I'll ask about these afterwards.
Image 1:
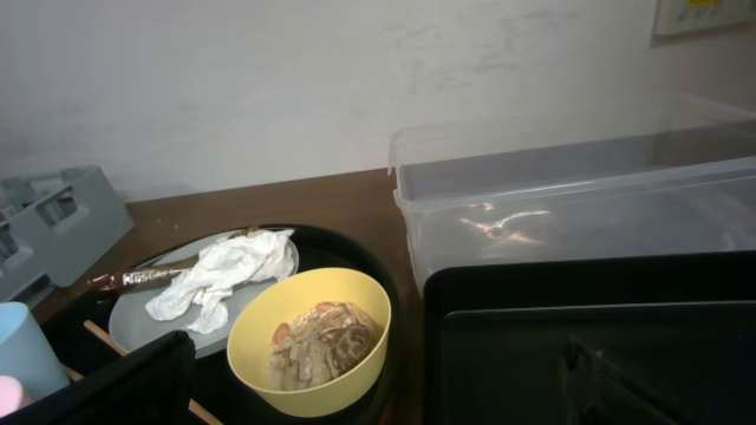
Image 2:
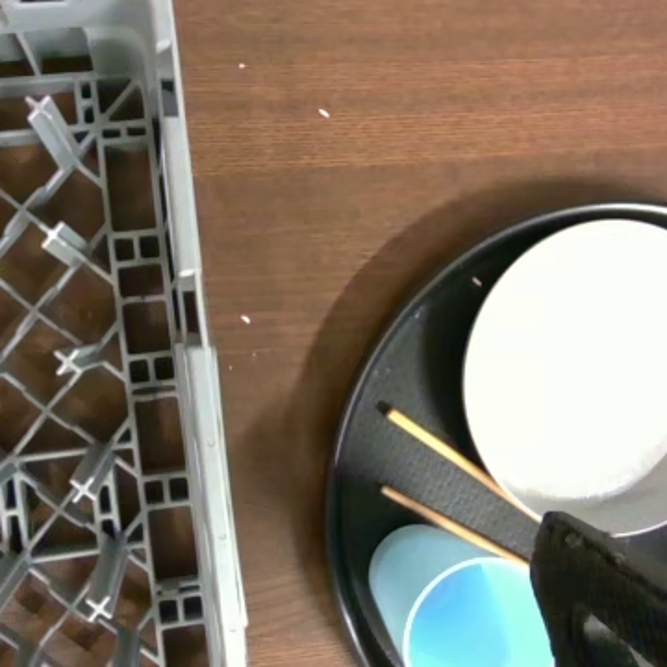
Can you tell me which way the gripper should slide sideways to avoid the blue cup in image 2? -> left
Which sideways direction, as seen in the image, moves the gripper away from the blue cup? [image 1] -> right
